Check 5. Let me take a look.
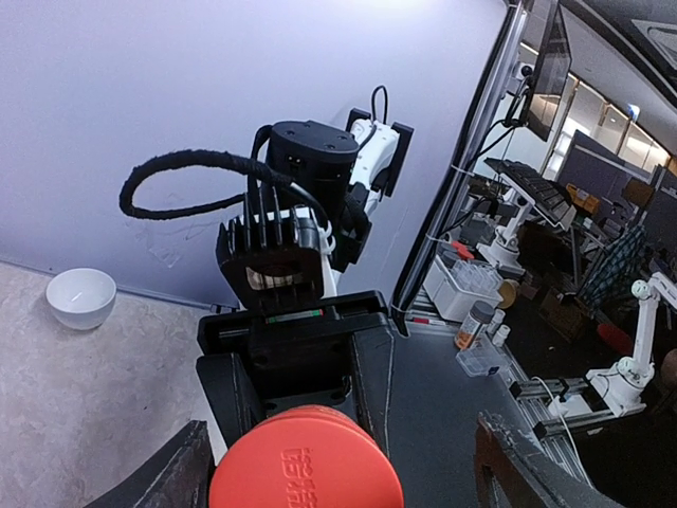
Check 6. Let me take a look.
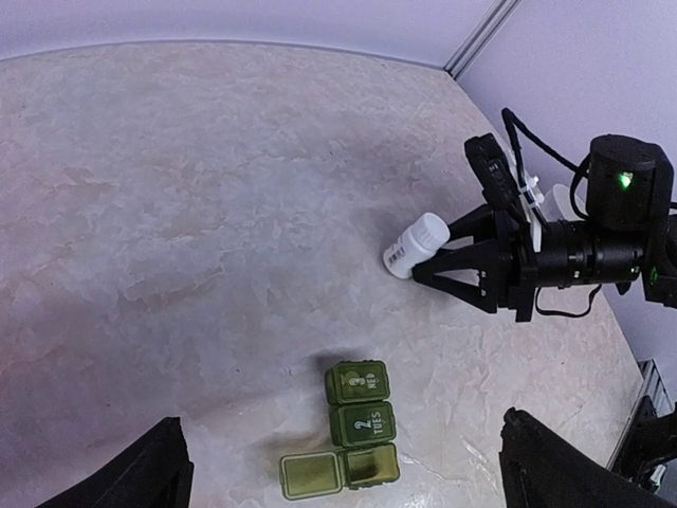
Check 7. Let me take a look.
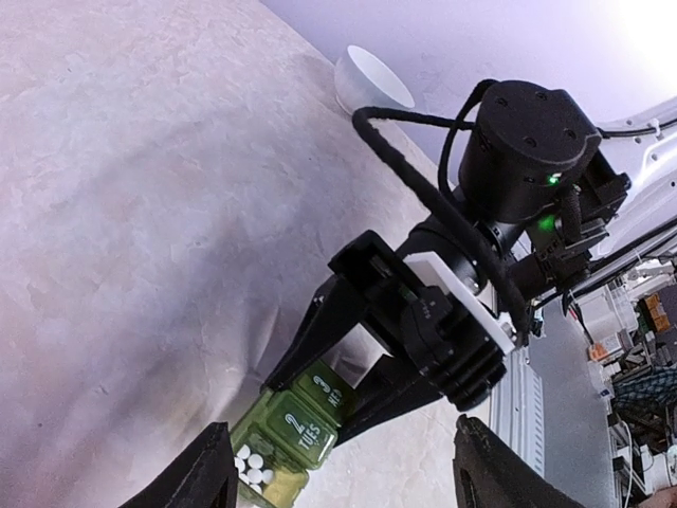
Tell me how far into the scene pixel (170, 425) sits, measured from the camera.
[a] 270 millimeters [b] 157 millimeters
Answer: [b]
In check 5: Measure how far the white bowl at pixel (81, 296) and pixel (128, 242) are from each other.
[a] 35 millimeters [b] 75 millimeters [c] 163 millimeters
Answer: [c]
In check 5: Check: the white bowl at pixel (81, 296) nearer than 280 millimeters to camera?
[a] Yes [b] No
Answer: [b]
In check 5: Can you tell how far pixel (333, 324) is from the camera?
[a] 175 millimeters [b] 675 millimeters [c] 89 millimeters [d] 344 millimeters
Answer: [a]
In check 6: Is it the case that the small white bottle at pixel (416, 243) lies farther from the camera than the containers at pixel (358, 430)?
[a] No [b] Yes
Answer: [b]
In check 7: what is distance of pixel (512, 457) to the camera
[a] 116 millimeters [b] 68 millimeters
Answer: [b]
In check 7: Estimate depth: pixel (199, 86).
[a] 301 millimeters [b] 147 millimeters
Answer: [a]
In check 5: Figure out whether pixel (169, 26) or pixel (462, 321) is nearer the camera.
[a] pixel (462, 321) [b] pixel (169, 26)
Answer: [b]
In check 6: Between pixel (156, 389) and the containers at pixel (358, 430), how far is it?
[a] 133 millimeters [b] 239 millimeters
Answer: [a]
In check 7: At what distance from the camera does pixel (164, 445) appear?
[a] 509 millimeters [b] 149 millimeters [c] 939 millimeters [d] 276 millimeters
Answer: [b]
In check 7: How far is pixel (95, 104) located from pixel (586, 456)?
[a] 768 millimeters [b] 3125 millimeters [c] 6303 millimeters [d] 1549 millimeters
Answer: [a]
